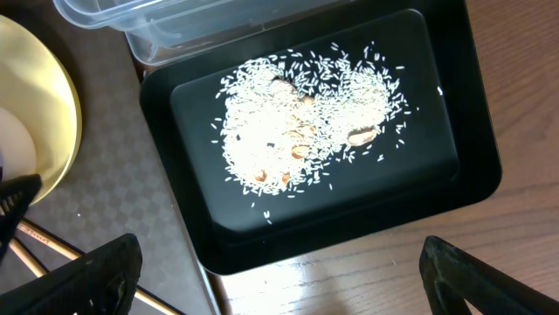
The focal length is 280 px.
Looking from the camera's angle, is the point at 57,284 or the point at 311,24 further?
the point at 311,24

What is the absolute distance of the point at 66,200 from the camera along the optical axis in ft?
0.930

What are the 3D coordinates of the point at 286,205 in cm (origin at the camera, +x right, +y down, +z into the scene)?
(1.0, 4.9, 28.1)

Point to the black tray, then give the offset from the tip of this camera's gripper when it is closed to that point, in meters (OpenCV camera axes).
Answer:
[472, 175], offset (0.183, -0.017, 0.167)

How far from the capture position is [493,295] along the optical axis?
0.209 feet

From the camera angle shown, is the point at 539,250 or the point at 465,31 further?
the point at 539,250

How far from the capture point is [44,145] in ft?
0.904

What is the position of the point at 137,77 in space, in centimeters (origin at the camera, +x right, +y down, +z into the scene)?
(-13.2, -7.4, 26.6)

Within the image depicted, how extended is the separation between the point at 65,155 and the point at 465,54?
1.229 ft

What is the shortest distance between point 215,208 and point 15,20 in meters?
0.255

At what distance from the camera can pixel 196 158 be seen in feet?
0.908

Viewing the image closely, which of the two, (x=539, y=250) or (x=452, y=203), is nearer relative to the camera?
(x=452, y=203)

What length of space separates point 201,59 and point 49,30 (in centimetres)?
15.4

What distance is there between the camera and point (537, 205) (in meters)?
0.279

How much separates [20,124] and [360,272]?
369 mm

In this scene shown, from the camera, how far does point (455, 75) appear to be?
0.246 metres

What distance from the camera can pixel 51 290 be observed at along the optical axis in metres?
0.061

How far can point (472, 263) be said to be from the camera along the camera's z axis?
0.237 feet
